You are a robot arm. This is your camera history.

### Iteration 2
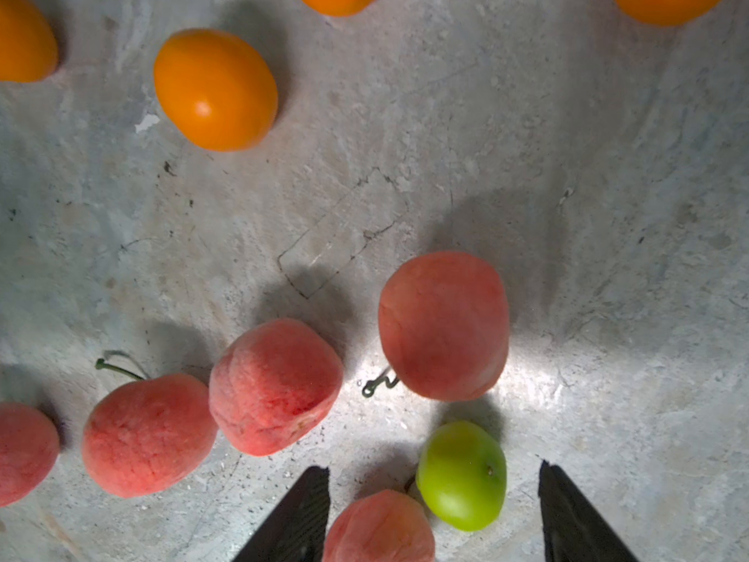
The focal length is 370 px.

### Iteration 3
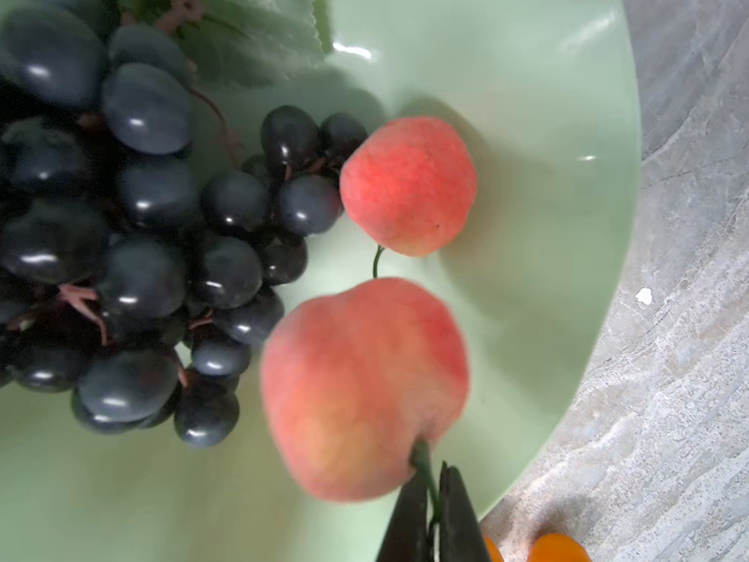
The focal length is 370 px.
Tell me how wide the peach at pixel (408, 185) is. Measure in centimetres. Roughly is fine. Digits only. 4
